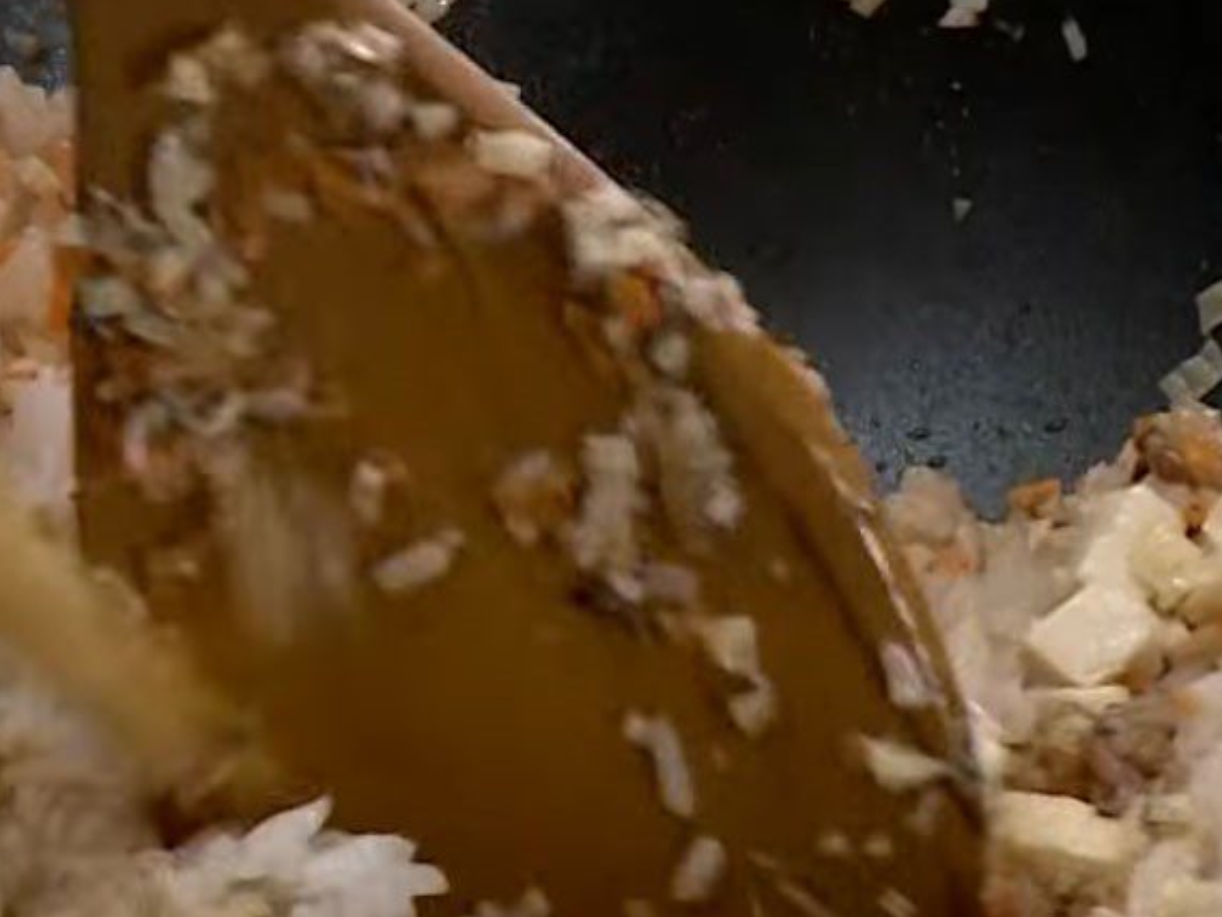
Depth of point (741, 528) from the viewer? Tell me briefly. Answer: I'd estimate 38.4 cm.
For this image, determine the depth of the tofu cube at (1063, 838). Tell me briefly. Answer: About 40.5 cm from the camera.
Quick one: depth of point (840, 842)? Tell me briefly. Answer: Somewhere near 39.3 cm.
Report the point-to-point distance between the tofu cube at (1063, 838) and point (840, 842). Tell me briefly. Answer: It comes to 2.7 cm.
What's the camera depth reading for point (1081, 651)? Tell me briefly. Answer: Around 42.6 cm.
How far does the camera sit from point (117, 468)? Tell me briefly. Answer: Estimated at 39.6 cm.
how far away is point (117, 468) from point (741, 528)
Tell me briefly. Answer: Roughly 6.2 cm.
